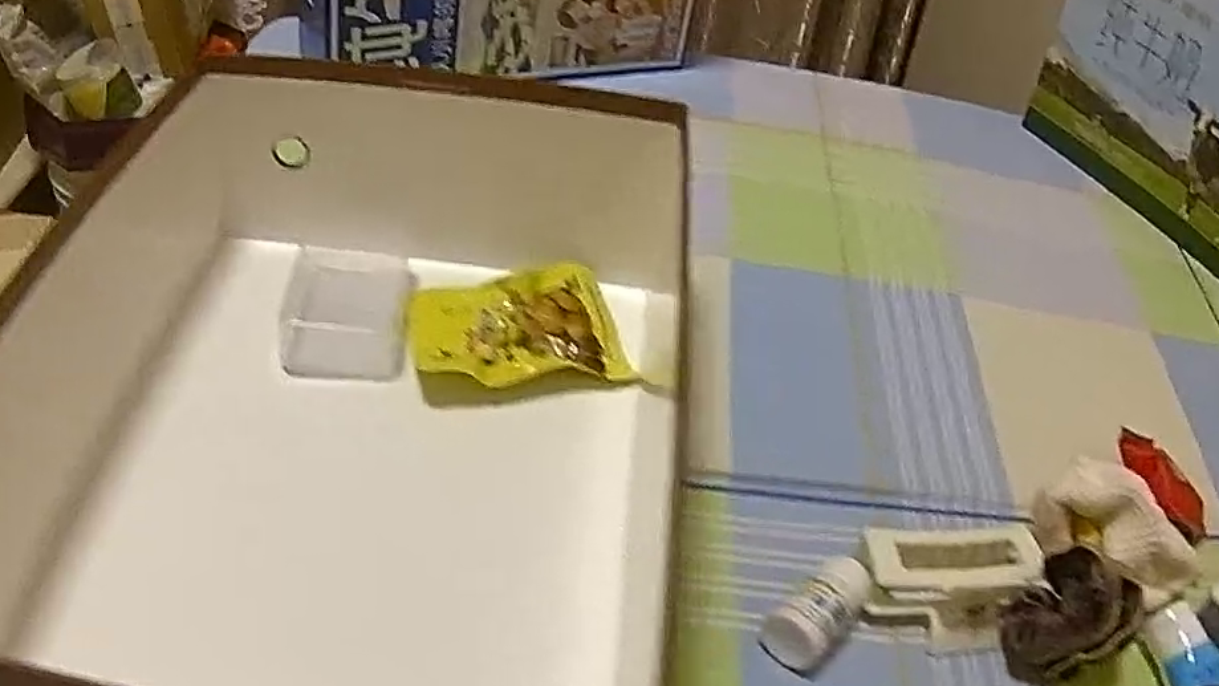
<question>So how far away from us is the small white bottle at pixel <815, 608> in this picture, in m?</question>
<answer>0.369 m</answer>
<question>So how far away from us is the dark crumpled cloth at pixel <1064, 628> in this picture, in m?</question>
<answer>0.359 m</answer>
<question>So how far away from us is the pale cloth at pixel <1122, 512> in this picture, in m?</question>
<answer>0.395 m</answer>
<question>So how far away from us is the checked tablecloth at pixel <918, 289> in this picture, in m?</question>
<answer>0.556 m</answer>
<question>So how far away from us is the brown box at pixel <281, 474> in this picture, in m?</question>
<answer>0.414 m</answer>
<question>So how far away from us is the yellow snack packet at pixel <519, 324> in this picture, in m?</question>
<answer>0.470 m</answer>
